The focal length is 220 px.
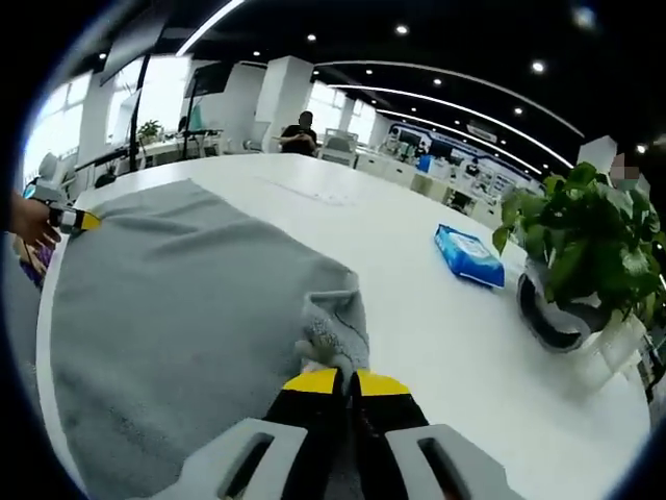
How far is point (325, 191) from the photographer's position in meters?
0.547

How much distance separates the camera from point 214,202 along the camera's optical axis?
34.5 centimetres

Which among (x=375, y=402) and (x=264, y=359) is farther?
(x=264, y=359)

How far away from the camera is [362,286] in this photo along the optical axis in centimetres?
24.7

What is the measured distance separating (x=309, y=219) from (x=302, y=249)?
124 millimetres

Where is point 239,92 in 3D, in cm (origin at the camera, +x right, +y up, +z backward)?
(-205.6, 348.7, -298.6)

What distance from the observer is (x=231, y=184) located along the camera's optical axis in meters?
0.458

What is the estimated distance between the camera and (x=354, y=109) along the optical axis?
4879 mm

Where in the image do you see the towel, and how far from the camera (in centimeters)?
[177, 311], 14.2 centimeters

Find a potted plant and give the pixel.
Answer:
(583,250)

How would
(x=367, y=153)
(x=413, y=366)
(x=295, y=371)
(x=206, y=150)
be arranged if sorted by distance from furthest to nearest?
(x=367, y=153) → (x=206, y=150) → (x=413, y=366) → (x=295, y=371)

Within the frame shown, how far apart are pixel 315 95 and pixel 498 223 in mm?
4660

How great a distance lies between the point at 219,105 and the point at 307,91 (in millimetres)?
1834

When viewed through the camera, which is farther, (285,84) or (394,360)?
(285,84)

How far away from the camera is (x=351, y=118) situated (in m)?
4.946

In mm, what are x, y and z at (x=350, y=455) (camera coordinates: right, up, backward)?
(4, -101, -85)

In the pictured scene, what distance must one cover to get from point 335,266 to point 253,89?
5036mm

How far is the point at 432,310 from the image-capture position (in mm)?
238

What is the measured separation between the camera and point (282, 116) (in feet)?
10.975
